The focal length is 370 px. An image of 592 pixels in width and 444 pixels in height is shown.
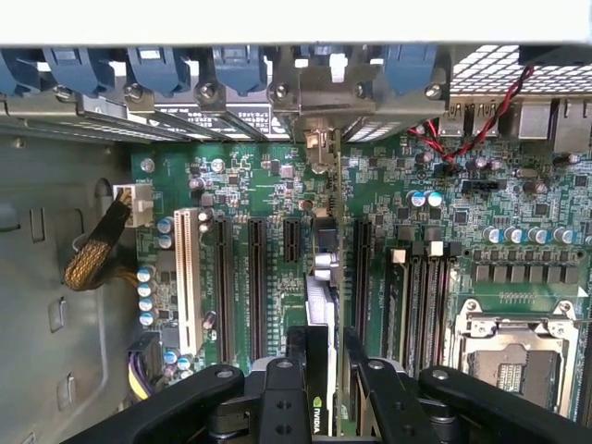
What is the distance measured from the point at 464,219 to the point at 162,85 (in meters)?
0.179

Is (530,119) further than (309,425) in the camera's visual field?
Yes

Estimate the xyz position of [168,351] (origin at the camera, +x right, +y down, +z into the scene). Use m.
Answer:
(-0.078, 0.076, 0.221)

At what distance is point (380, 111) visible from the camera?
99 mm

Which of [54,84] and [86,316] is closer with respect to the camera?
[54,84]

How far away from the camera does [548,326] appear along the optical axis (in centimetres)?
21.5

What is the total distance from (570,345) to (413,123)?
194 mm

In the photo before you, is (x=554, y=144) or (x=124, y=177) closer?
(x=554, y=144)

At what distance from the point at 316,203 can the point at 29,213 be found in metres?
0.136

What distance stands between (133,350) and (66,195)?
0.093 m

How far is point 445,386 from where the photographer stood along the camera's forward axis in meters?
0.102

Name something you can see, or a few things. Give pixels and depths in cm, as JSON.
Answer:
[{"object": "gpu", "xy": [320, 301], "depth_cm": 16.0}]

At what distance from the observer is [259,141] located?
20.2 centimetres

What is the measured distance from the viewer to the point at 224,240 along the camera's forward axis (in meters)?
0.213

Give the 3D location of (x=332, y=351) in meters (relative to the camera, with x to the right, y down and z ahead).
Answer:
(0.015, 0.051, 0.148)

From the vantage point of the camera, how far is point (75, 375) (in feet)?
0.580

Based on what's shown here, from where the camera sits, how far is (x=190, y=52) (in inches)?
3.65

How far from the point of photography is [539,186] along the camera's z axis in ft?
0.642
